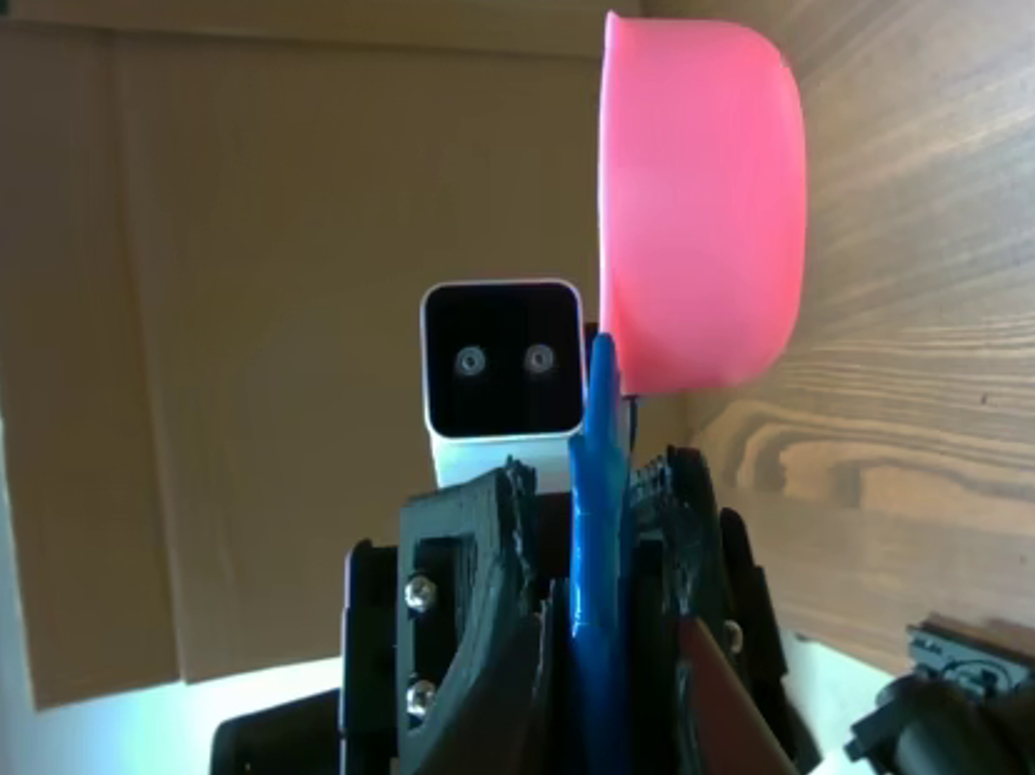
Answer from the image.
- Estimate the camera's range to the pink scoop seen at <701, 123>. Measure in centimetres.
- approximately 12.7 cm
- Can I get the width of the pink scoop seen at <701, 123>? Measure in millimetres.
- approximately 32 mm
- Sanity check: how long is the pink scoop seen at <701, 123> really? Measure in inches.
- approximately 2.4 in
